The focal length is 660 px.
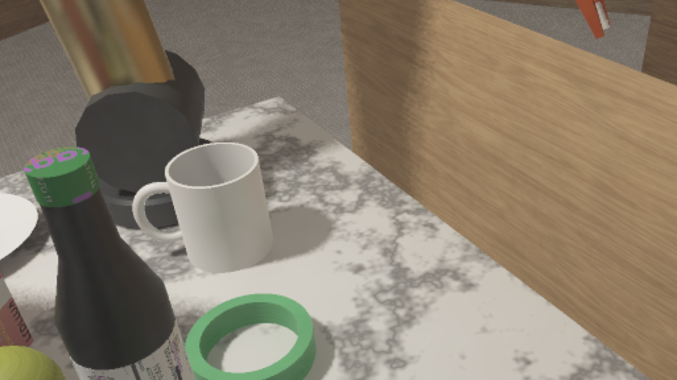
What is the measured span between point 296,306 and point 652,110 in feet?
1.101

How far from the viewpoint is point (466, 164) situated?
797 mm

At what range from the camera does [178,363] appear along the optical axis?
41.2cm

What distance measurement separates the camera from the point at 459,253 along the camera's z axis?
2.028 ft

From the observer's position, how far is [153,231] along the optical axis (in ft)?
2.093

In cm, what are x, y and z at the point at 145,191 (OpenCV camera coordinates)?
(-16.9, 0.2, 61.4)

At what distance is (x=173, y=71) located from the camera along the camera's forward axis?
2.291ft

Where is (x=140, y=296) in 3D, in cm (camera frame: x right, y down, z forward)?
(-10.7, 5.9, 37.7)

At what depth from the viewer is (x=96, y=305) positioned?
366mm

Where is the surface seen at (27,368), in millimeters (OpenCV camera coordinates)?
(-203, 118, 459)

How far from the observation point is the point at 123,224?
2.303ft

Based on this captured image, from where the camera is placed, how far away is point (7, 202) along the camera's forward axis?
740 millimetres

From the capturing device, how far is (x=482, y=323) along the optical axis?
1.765ft
